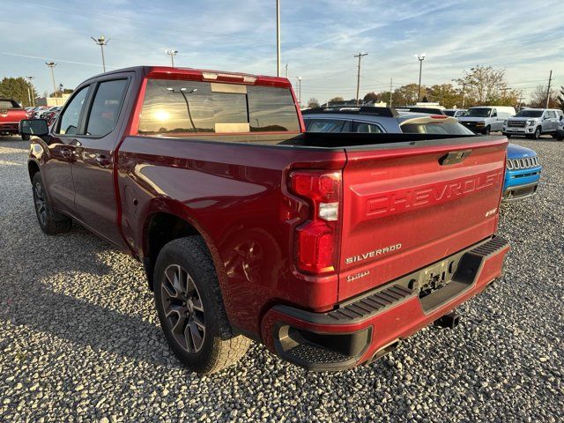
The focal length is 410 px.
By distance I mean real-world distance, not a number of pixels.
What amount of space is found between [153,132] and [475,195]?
2.44 m

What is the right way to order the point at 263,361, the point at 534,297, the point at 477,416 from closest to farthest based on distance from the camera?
the point at 477,416, the point at 263,361, the point at 534,297

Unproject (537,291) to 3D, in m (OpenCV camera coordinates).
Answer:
(2.48, 0.77, 4.01)

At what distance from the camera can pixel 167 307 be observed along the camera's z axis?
112 inches

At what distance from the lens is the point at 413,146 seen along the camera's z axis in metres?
2.08

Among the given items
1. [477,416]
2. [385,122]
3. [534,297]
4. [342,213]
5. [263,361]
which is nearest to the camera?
[342,213]

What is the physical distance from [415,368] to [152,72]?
9.73 feet

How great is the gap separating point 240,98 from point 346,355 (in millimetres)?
2698

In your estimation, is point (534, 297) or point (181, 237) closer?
point (181, 237)

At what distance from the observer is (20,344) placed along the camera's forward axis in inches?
120

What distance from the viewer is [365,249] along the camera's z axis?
2.00 meters

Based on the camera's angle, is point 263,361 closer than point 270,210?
No

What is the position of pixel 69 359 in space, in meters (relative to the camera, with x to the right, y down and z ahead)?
(-1.48, 1.02, 2.86)

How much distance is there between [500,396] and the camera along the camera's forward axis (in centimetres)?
254

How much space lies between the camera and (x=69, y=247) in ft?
16.8

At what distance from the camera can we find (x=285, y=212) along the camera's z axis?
1.87 m

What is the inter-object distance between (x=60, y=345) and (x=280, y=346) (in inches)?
76.5

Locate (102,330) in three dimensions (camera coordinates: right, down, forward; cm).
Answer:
(-140, 93, 323)

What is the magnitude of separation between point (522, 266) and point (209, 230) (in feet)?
12.9

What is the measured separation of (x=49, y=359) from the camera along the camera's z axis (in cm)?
286

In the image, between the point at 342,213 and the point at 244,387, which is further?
the point at 244,387

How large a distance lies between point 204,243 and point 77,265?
107 inches

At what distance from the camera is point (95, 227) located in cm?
397
